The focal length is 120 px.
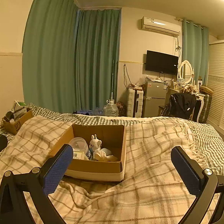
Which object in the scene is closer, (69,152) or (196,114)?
(69,152)

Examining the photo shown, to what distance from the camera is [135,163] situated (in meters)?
0.368

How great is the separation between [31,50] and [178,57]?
2.687m

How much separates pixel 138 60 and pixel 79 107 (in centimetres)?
161.8

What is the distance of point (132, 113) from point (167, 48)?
1.645 metres

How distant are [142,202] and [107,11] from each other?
2969 mm

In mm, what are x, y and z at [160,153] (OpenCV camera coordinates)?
(161, 138, 354)

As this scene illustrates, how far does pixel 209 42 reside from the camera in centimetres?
178.5

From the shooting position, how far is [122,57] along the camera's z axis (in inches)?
88.53

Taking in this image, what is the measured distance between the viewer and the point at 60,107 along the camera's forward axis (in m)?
1.829

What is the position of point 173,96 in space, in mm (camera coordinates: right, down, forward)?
(802, -209, 1395)

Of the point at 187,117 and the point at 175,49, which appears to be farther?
the point at 175,49

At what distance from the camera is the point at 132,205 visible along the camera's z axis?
17.8 centimetres

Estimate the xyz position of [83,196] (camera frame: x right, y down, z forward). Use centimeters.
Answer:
(-8.6, 23.6, 26.3)

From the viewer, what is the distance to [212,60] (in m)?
1.829

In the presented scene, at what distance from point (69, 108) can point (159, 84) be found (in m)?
1.776

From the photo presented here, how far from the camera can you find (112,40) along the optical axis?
2.152 metres

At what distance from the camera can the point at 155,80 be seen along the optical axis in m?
2.080

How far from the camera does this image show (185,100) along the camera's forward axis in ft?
4.254

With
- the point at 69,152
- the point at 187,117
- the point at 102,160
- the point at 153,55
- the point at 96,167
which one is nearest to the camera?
the point at 69,152

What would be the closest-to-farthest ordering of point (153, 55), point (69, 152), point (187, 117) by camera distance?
point (69, 152)
point (187, 117)
point (153, 55)

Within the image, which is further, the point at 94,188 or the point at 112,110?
the point at 112,110

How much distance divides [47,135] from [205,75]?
3.213 m
